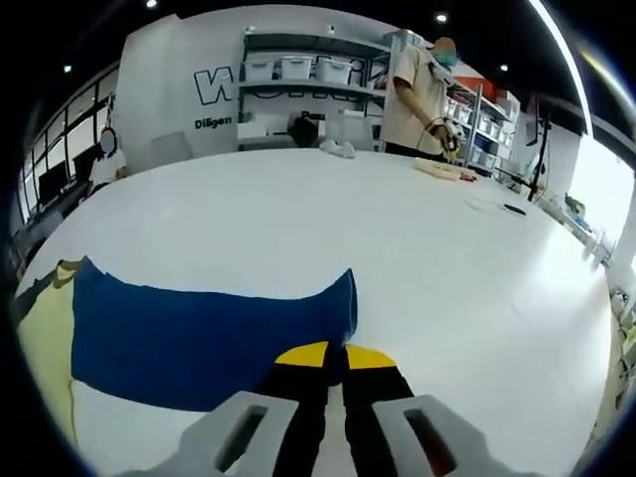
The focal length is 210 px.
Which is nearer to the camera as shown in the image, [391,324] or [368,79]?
[391,324]

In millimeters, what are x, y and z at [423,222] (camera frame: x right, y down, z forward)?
(163, -47, 341)

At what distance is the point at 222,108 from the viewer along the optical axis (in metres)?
1.737

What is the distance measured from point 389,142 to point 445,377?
1.176 metres

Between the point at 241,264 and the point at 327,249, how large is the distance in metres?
0.102

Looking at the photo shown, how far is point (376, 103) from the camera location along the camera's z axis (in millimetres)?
2200

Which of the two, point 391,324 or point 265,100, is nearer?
point 391,324

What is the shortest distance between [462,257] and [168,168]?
3.216 feet

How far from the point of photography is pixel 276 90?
1827mm

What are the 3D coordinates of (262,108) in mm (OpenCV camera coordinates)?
(-776, -1599, 1908)

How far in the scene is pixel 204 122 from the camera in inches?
68.67

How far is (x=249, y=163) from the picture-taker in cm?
60.3

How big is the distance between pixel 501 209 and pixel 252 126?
1893mm

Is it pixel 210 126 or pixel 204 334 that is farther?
pixel 210 126

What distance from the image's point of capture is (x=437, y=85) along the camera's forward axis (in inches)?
30.61

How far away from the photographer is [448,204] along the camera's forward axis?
1.455ft

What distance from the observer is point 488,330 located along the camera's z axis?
0.159 metres

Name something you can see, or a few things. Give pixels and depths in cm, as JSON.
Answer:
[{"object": "blue sleeve", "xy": [199, 343], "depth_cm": 13.1}, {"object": "shelves", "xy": [298, 84], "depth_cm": 143.5}]
